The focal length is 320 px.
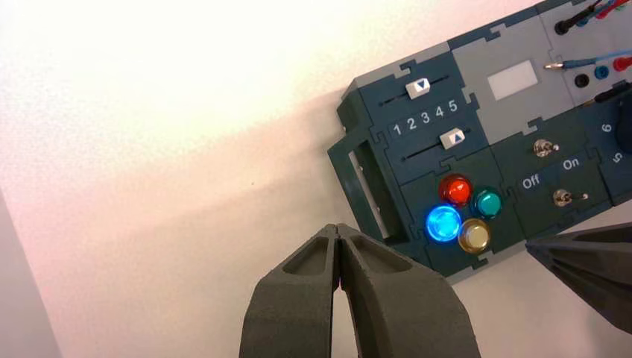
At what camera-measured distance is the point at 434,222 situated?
30.3 centimetres

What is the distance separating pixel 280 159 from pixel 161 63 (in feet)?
0.571

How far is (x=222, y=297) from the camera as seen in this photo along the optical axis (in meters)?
0.376

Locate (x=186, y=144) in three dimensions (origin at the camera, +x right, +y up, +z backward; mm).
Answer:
(-147, 43, -370)

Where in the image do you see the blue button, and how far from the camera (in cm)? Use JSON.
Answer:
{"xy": [443, 222], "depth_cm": 30.0}

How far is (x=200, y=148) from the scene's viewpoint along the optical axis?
1.218ft

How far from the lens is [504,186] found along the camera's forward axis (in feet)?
1.031

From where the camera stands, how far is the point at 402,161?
304 millimetres

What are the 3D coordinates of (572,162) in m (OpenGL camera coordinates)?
(0.257, 0.020, -0.321)

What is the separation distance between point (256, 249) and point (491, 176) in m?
0.264

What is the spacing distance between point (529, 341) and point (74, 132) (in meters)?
0.609

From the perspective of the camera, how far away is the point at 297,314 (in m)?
0.072

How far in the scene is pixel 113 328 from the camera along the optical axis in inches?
14.40

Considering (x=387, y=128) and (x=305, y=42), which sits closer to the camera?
(x=387, y=128)

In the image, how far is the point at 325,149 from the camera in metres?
0.384

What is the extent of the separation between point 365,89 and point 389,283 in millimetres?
246

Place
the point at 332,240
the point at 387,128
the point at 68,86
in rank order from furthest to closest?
the point at 68,86 → the point at 387,128 → the point at 332,240

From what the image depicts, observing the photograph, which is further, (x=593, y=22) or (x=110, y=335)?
(x=110, y=335)
